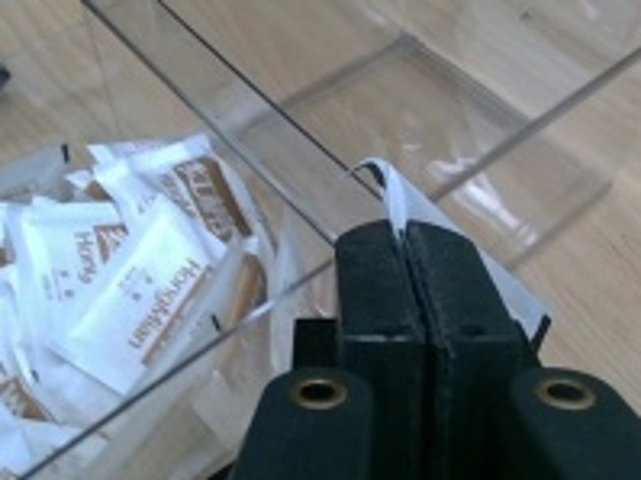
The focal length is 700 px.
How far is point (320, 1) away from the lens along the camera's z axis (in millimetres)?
355

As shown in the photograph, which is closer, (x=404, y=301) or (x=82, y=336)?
(x=404, y=301)

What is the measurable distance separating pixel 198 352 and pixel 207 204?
0.261ft

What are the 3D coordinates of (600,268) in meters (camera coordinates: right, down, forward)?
(0.132, 0.014, 0.327)

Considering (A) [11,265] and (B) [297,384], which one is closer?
(B) [297,384]

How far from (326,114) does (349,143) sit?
0.95 inches

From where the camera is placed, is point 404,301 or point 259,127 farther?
point 259,127

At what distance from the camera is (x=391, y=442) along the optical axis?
80mm

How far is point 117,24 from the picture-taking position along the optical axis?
254mm

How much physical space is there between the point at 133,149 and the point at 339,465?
0.850 feet

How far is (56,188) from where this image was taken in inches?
11.71

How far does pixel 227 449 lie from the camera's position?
0.831 feet

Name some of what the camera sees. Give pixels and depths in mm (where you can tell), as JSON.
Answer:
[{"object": "thin white sachet", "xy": [388, 188]}, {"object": "box", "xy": [558, 59], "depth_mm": 341}, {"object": "sachets", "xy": [24, 301], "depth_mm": 236}]

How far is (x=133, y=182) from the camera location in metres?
0.280

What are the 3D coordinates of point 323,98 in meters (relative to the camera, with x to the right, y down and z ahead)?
(0.002, -0.079, 0.391)

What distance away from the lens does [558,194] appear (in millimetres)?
306

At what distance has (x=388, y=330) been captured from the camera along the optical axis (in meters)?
0.080
